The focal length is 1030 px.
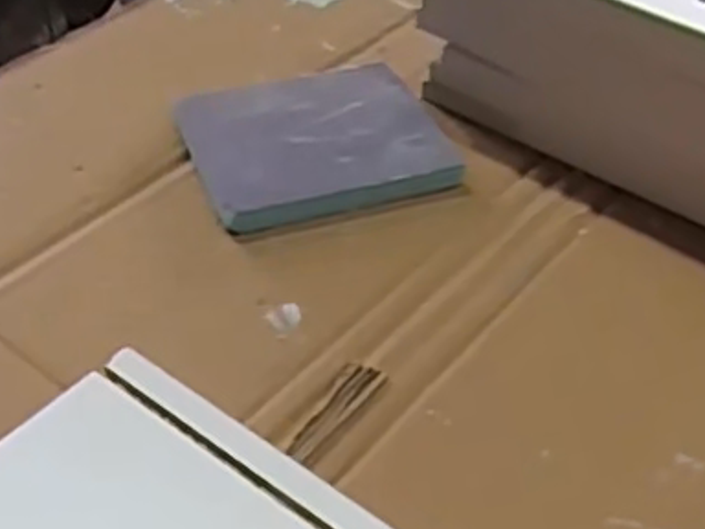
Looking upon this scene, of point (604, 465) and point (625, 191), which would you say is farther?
point (625, 191)

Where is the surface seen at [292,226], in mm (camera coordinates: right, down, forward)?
(-28, -17, 475)

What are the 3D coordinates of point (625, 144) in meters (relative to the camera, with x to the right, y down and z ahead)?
(0.131, -0.058, 0.494)

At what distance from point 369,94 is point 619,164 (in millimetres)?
132

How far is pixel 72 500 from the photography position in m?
0.338

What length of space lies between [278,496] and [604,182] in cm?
25.5

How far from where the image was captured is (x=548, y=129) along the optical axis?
52.1cm

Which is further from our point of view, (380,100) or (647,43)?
(380,100)

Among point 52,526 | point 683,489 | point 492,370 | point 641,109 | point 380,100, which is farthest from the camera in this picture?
point 380,100

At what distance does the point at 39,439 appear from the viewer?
14.13 inches

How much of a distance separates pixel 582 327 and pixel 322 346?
0.111m

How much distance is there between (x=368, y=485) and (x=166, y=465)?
0.236 feet

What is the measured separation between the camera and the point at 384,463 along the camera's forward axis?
0.376 m

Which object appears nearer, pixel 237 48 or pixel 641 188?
pixel 641 188

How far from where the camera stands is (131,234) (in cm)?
46.8

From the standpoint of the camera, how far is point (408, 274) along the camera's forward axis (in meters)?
0.459

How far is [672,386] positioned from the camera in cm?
41.5

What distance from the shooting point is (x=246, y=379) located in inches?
15.93

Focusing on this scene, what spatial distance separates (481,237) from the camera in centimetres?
48.0

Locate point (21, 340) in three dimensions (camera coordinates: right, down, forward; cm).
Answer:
(-13.5, 3.1, 41.7)

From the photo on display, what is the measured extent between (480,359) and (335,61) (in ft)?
0.771

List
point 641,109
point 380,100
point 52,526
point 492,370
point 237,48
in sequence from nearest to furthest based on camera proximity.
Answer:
1. point 52,526
2. point 492,370
3. point 641,109
4. point 380,100
5. point 237,48
